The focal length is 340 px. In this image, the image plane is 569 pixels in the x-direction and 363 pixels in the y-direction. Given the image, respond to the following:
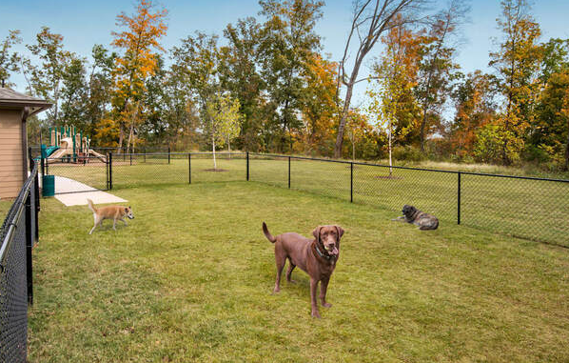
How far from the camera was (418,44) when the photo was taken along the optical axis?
31657mm

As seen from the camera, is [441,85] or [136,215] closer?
[136,215]

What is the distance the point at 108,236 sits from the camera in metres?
6.06

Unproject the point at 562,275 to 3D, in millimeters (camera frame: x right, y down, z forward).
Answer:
(3784, 1281, 4639)

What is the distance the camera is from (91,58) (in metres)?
37.9

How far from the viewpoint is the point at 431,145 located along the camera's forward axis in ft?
117

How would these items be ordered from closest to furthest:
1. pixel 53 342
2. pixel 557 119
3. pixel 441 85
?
pixel 53 342, pixel 557 119, pixel 441 85

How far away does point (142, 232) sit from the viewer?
635cm

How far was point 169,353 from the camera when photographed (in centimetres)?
275

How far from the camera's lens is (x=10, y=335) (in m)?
2.01

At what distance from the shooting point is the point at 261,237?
618 cm

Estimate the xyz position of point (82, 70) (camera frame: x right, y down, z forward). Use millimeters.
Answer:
(-22714, -12399, 37663)

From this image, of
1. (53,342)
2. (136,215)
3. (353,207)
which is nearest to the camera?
(53,342)

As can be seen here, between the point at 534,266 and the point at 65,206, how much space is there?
997 centimetres

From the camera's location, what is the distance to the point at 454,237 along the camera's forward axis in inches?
253

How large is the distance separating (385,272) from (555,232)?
14.9ft

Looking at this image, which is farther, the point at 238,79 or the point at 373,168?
the point at 238,79

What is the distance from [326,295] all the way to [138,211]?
5.95m

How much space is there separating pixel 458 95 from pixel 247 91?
23526 mm

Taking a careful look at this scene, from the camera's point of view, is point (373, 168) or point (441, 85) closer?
point (373, 168)

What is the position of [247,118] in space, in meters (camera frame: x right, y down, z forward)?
(-4.37, -7.49, 40.22)

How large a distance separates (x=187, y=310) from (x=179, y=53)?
1684 inches

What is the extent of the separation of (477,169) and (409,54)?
1688cm
